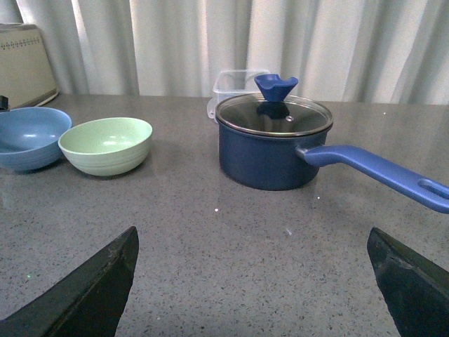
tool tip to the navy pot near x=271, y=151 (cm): 26
